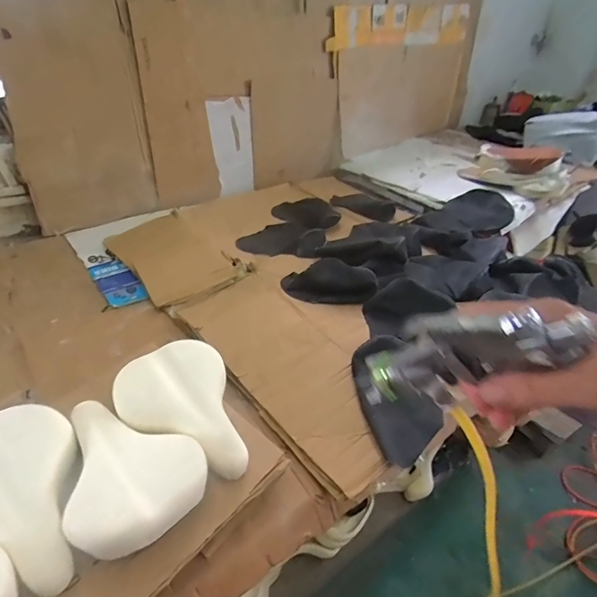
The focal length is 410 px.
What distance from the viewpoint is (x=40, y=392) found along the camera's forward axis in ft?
2.633

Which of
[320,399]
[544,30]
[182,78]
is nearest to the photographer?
[320,399]

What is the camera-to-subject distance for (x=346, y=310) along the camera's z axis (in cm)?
103.7

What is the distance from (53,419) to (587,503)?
173.2 cm

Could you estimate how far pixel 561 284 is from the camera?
1.139m

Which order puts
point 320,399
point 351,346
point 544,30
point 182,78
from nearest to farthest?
point 320,399, point 351,346, point 182,78, point 544,30

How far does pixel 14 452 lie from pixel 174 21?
1.282 meters

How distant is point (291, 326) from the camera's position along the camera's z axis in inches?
37.48

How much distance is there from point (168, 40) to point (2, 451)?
1.239m

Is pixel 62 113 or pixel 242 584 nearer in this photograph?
pixel 242 584

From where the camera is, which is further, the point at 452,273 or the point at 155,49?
the point at 155,49

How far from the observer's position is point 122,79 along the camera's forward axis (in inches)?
48.76

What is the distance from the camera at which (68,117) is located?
3.921ft

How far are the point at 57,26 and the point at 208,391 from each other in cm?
111.2

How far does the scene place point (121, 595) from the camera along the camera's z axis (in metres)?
0.507

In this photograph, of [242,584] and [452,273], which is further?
[452,273]

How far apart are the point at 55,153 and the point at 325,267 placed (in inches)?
33.99

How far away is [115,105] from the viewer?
49.11 inches

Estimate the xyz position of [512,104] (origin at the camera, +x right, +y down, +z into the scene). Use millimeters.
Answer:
(1090, -991, 2110)

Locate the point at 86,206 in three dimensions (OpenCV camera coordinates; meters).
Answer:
(-0.667, -0.291, 1.305)

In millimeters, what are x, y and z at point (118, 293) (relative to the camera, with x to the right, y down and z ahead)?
(-463, -14, 1068)

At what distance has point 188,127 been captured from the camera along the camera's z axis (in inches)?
55.14

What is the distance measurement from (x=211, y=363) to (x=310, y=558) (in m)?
0.744
